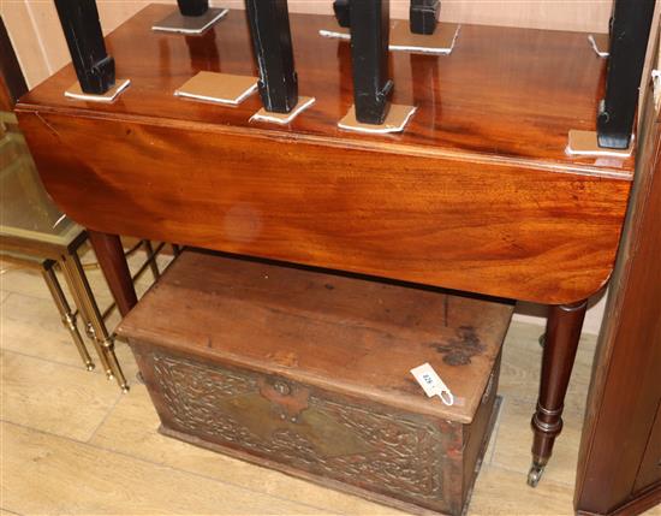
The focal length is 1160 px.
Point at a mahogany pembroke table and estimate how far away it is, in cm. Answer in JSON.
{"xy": [353, 183], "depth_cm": 183.4}
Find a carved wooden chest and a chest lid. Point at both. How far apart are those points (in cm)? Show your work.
Carved wooden chest: pixel (321, 374), depth ~ 201.1 cm
Chest lid: pixel (323, 330), depth ~ 209.7 cm
Offset in the image plane ~ 7.2 cm
Depth offset = 209.7 - 201.1 = 8.6 cm
Total distance = sqrt(offset in the image plane**2 + depth offset**2) = sqrt(7.2**2 + 8.6**2) = 11.2 cm
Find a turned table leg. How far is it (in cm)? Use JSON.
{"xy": [554, 383], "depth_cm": 204.7}
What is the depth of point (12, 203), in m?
2.420
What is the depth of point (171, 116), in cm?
190.6
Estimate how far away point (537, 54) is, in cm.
196.2
